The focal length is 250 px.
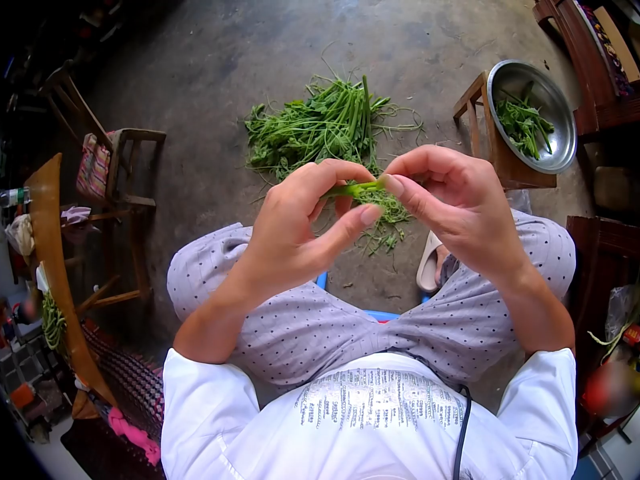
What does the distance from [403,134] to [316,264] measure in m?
0.67

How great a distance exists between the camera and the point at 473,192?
0.14 meters

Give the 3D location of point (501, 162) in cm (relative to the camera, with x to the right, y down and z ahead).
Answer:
(38.2, -16.8, 40.0)

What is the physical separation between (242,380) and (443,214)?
294 mm

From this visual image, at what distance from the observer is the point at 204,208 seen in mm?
879

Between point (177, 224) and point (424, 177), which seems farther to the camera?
point (177, 224)

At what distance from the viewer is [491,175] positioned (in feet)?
0.42

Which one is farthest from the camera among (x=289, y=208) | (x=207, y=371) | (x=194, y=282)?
(x=194, y=282)

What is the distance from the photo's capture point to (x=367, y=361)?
37.6cm

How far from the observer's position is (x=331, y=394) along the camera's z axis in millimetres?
242

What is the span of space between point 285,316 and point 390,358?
190 mm

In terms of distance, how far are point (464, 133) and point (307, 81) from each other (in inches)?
21.85

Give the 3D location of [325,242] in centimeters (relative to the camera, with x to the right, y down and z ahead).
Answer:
(0.4, 0.2, 18.0)

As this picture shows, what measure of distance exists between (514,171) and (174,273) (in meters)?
0.67

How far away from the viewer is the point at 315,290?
483 millimetres

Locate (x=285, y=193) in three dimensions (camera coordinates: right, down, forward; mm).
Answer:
(-25, -34, 175)

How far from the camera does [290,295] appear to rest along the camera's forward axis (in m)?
0.42

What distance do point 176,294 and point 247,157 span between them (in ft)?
2.02

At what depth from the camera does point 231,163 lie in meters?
0.83

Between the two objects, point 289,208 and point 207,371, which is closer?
point 289,208

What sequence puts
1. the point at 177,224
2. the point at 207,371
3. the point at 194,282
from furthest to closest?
1. the point at 177,224
2. the point at 194,282
3. the point at 207,371

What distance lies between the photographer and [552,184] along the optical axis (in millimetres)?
377

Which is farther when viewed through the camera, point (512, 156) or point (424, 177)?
point (512, 156)
